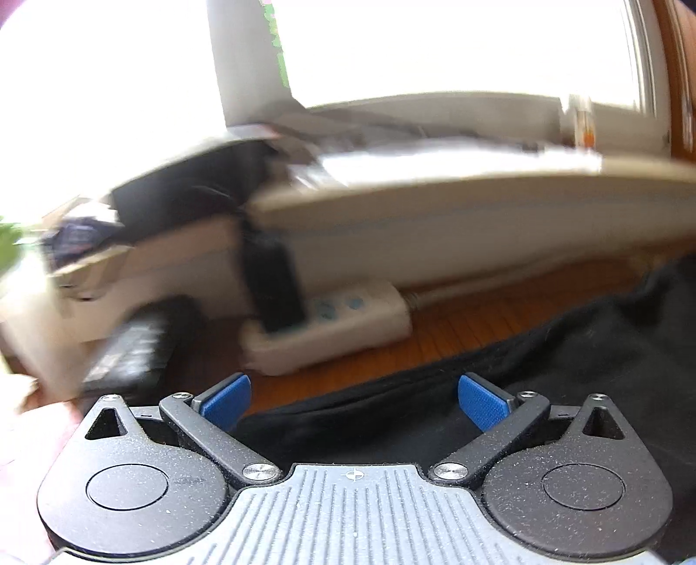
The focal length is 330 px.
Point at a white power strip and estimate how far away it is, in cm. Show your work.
Position in the image: (361, 316)
Edge pixels: (244, 353), (406, 303)
Span in pixels = √((406 - 244)² + (353 - 303)²) = 170 px
True span ≈ 13.1 cm
Depth = focal length × true span / span in pixels = 330 × 13.1 / 170 = 25.4 cm
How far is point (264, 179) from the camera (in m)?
0.24
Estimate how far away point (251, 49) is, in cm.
26.6
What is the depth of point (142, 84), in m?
0.29
